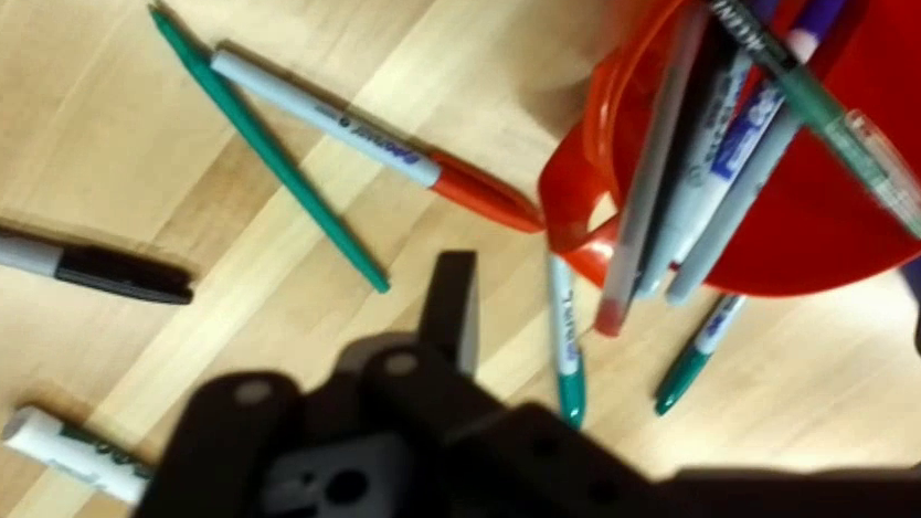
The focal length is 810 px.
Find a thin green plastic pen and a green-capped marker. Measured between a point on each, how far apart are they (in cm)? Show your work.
Thin green plastic pen: at (190, 51), depth ≈ 27.9 cm
Green-capped marker: at (706, 341), depth ≈ 40.1 cm
Gap across the image ≈ 23.5 cm
Depth gap = 40.1 − 27.9 = 12.2 cm
Straight-line distance = √(gap across the image² + depth gap²) = √(23.5² + 12.2²) = 26.5 cm
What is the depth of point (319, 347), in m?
0.38
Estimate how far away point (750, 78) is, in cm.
27.0
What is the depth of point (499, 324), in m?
0.39
